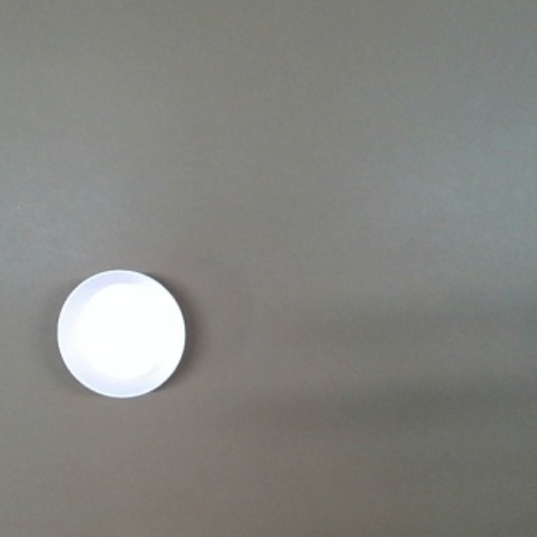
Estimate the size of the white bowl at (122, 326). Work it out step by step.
Physical span ≈ 12.4 cm
Edges: (57, 334), (185, 334)
Apparent span = 185 − 57 = 128 px
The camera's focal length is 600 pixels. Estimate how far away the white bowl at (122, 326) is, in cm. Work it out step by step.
Distance from the camera = focal length × physical span / apparent span = 600 × 12.4 / 128 = 58.1 cm
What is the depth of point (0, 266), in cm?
58.9
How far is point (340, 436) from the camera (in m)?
0.604
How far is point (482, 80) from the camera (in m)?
0.559
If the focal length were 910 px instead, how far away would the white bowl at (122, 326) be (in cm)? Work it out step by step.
Distance from the camera = focal length × physical span / apparent span = 910 × 12.4 / 128 = 88.2 cm
